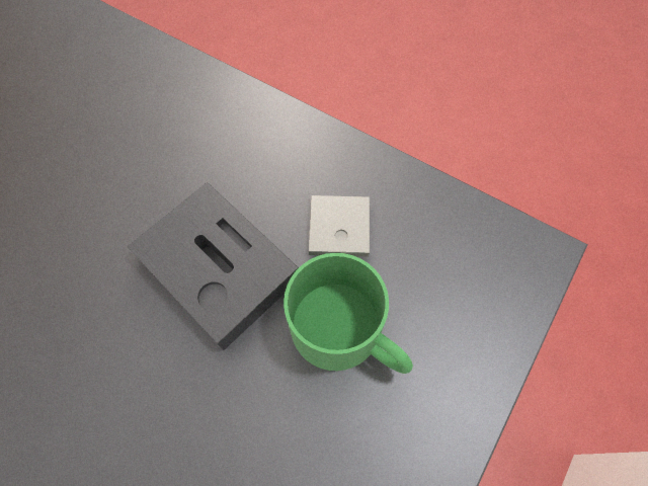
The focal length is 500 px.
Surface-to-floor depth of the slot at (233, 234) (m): 0.010
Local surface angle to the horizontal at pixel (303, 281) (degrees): 90
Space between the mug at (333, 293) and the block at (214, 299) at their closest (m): 0.015
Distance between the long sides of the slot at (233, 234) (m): 0.009
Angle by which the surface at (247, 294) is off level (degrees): 0
